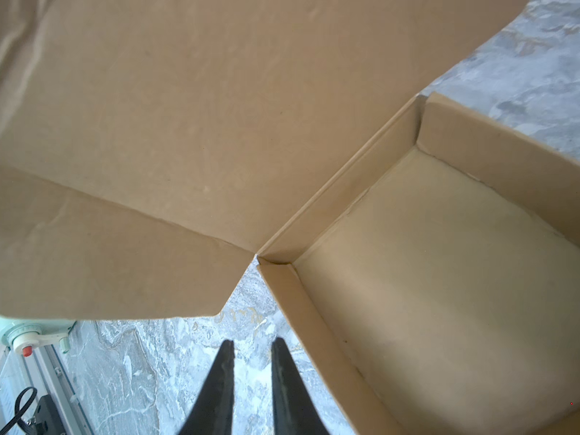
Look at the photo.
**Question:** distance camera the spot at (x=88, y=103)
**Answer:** approximately 0.064 meters

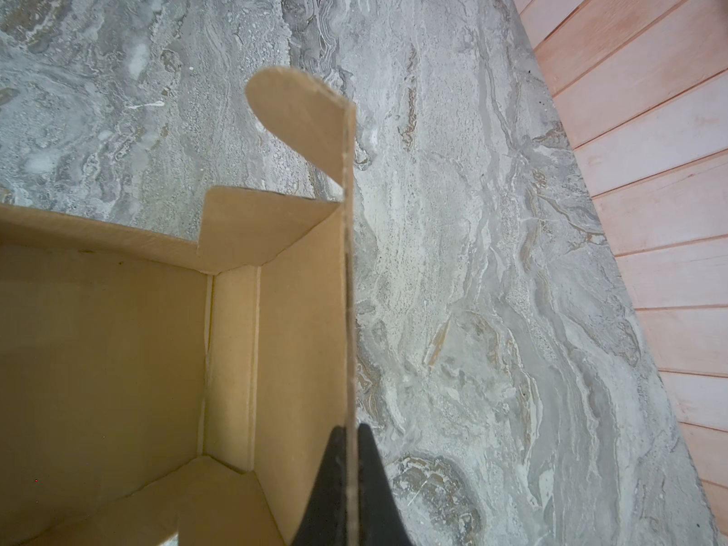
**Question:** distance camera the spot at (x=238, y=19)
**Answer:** approximately 0.294 meters

